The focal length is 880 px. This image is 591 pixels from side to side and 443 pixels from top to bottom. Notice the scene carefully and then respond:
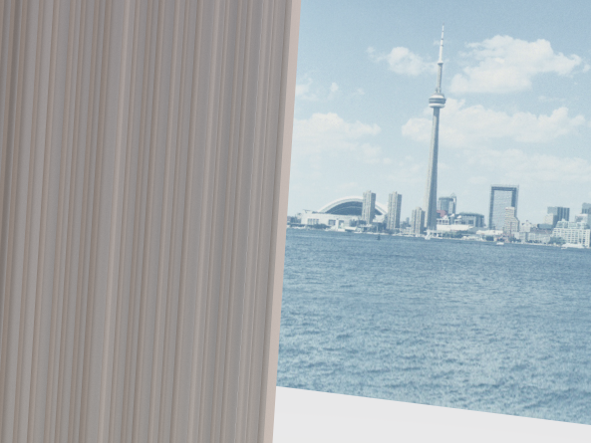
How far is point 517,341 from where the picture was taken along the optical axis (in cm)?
3033

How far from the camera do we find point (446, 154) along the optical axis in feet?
103

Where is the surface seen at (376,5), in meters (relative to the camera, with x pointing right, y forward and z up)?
(2.97, 32.54, 7.93)

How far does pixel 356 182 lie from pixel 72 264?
3068 centimetres

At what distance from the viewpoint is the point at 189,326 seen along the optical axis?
2.13 meters

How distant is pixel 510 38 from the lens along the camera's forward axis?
101 ft

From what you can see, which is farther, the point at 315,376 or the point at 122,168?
the point at 315,376

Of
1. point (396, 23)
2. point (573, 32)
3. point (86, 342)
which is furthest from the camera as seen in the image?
point (396, 23)

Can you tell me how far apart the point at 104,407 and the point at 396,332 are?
30.3 metres

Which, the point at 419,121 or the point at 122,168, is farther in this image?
the point at 419,121

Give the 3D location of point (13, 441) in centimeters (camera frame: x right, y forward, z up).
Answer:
(-64, 204, -50)

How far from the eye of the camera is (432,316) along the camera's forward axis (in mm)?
31424

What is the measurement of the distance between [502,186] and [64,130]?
97.4 ft

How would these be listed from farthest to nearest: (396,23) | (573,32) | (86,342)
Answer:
(396,23) > (573,32) > (86,342)

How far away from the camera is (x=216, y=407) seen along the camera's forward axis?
2111mm

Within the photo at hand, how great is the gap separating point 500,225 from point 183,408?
29.5 metres

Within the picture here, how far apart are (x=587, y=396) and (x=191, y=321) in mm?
29700

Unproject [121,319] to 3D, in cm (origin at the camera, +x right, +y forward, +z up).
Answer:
(-41, 208, -23)

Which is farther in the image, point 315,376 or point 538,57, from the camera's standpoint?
point 315,376

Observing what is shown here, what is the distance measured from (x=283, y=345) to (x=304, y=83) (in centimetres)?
996

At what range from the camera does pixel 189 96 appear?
213 centimetres

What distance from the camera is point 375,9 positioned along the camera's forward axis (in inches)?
1281

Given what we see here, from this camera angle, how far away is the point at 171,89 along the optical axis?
2095 millimetres
